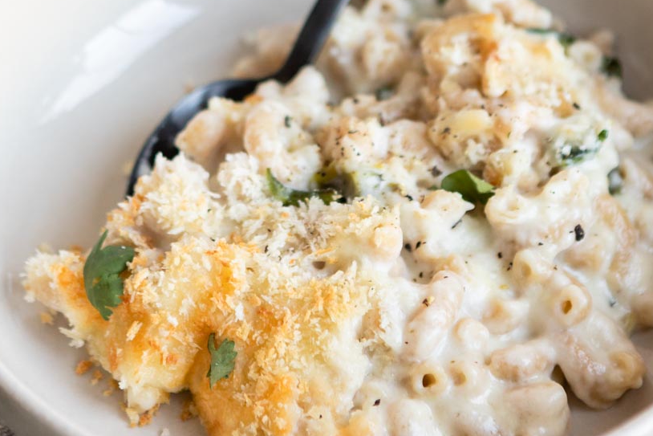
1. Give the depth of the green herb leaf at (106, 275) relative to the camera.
17.3 inches or so.
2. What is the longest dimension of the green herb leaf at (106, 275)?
0.7 inches end to end.
